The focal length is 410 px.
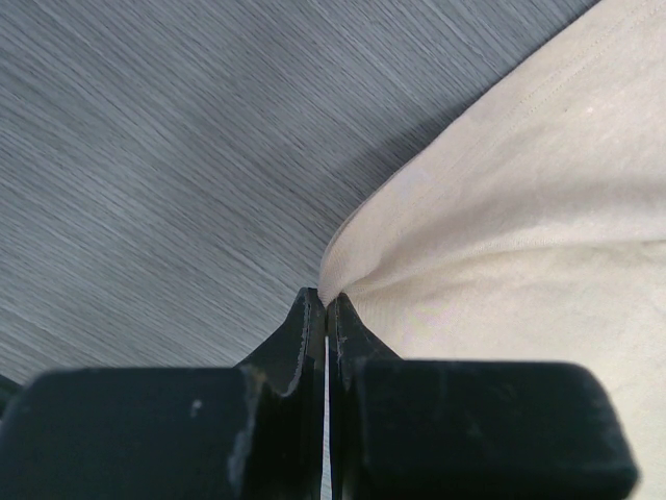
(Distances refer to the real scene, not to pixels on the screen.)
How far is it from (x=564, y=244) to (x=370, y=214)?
0.11m

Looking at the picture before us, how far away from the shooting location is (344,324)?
107 mm

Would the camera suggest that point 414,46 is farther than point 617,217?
No

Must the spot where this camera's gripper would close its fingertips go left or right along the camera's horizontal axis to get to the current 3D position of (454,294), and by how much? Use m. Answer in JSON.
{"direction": "right", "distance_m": 0.069}

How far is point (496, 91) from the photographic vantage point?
0.653 feet

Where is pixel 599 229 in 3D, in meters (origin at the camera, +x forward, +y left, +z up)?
(0.223, -0.146, 0.012)

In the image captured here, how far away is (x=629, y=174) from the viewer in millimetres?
220

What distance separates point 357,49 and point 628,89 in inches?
5.64

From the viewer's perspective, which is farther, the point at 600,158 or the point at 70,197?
the point at 600,158

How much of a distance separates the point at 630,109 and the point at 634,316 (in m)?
0.12

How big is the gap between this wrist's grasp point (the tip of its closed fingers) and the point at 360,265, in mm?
63

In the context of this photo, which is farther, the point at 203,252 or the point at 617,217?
the point at 617,217

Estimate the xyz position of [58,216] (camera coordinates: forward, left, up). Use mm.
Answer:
(184, 125, 16)

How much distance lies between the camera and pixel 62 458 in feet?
0.10

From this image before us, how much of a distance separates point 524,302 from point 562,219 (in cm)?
5.0

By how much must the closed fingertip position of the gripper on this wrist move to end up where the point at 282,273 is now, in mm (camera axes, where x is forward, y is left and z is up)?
(56, 22, 8)

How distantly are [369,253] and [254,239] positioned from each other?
0.191ft

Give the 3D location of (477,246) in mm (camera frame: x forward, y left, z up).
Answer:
(214, -75, 3)

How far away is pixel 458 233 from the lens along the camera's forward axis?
21.2 cm

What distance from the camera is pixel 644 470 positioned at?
27.0 centimetres

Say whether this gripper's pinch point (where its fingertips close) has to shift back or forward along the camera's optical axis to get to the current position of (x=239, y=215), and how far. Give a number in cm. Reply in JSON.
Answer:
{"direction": "forward", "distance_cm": 4.7}

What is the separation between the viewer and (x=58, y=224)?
0.18 meters

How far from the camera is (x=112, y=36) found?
17.2 cm

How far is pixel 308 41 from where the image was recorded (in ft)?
0.60

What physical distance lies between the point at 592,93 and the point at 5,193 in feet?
0.94
